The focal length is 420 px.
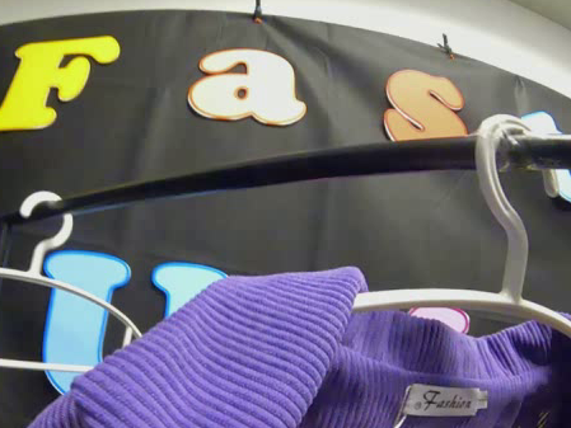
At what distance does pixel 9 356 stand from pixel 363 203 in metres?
0.72

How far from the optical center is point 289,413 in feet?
0.34

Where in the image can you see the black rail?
[298, 168]

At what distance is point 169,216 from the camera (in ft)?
2.25

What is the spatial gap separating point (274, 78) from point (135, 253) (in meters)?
0.51

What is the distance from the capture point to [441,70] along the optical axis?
0.92 metres

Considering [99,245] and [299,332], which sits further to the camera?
[99,245]

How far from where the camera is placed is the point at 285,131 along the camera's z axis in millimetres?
786

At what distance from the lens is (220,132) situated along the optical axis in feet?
2.52

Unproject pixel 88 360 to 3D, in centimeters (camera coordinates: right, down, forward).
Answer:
(-31.7, 27.3, 57.0)

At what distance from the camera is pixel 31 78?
0.79 metres

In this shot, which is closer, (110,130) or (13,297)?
(13,297)

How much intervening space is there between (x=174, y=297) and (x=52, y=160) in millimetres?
406

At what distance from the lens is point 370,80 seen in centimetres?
87.3

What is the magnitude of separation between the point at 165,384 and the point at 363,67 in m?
0.93

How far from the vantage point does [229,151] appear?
29.66 inches

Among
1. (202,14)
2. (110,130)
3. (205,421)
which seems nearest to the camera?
(205,421)

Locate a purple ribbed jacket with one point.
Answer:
[210,395]

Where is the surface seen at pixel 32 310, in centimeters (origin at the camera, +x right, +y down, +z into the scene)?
(-43.9, 18.6, 59.2)
